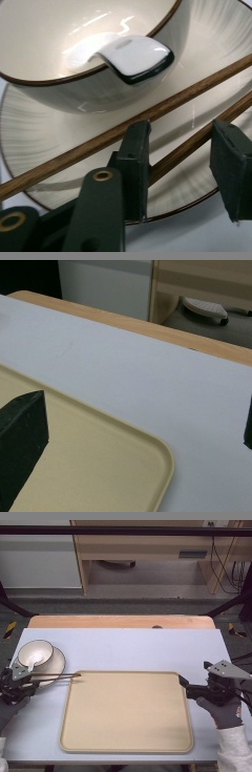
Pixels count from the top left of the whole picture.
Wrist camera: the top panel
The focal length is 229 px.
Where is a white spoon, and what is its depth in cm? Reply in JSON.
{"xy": [136, 56], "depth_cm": 6.9}
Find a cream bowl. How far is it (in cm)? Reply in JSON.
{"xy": [34, 47], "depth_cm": 14.5}
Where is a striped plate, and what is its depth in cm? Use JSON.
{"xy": [38, 142], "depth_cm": 15.7}
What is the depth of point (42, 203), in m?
0.11
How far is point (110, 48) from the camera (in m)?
0.08
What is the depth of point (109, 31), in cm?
16.7
